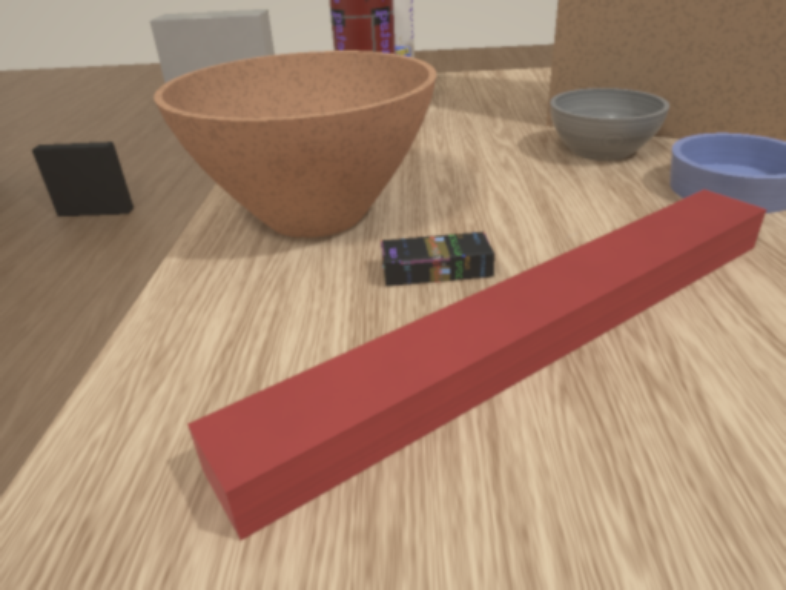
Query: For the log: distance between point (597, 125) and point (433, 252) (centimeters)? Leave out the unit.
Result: 18.3
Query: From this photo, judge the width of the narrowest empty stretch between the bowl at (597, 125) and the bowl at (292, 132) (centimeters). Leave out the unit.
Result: 11.7
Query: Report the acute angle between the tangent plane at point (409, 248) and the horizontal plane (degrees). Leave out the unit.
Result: 0
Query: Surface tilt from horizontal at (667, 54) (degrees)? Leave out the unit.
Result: 90
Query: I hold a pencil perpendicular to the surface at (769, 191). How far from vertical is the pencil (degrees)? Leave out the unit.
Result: 82
